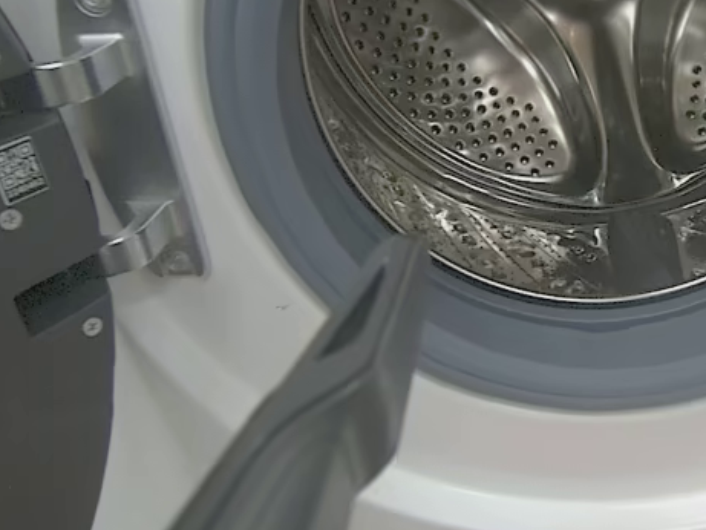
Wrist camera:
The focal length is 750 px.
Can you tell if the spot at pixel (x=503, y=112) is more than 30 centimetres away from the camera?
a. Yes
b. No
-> a
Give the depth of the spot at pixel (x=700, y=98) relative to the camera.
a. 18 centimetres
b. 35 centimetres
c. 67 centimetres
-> c
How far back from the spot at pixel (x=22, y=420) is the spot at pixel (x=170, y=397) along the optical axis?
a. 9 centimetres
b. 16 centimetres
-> a
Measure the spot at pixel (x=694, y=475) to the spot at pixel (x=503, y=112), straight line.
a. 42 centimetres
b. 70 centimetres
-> a
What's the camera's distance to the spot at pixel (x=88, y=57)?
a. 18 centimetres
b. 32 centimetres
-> b
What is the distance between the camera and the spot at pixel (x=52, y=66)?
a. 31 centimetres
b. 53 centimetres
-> a
